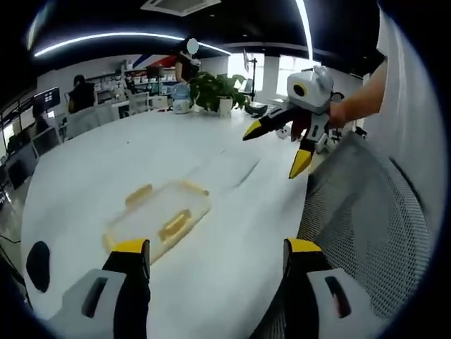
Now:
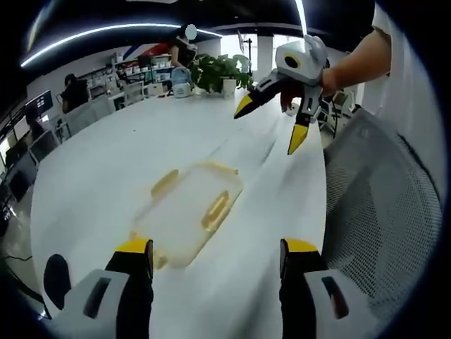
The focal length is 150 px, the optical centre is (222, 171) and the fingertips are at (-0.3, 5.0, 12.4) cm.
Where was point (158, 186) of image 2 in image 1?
[133, 197]
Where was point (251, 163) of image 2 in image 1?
[226, 185]
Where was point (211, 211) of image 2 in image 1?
[168, 226]
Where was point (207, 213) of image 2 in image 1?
[164, 228]
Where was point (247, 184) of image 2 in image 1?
[216, 205]
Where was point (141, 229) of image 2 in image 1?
[114, 233]
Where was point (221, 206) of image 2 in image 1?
[181, 223]
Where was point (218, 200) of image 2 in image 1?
[178, 217]
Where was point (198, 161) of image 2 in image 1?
[175, 178]
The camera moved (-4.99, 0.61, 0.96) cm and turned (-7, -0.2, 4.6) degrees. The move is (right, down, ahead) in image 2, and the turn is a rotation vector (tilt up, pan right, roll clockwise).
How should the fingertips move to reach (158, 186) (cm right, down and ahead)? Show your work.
In image 1: (133, 197)
Lens distortion: too large to triangulate
Estimated depth ≈ 20.7 cm
Right of the camera ≈ -9.5 cm
Down from the camera ≈ 2.2 cm
From the fingertips = (right, down, depth) − fingertips = (-9.5, 2.2, 20.7) − (-0.3, 5.0, 12.4) = (-9.2, -2.8, 8.3) cm
Between the fingers? no
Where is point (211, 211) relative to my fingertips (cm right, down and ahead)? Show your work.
In image 1: (168, 226)
Lens distortion: too large to triangulate
Estimated depth ≈ 17.3 cm
Right of the camera ≈ -1.4 cm
Down from the camera ≈ 4.8 cm
From the fingertips = (right, down, depth) − fingertips = (-1.4, 4.8, 17.3) − (-0.3, 5.0, 12.4) = (-1.1, -0.2, 4.9) cm
Between the fingers? no
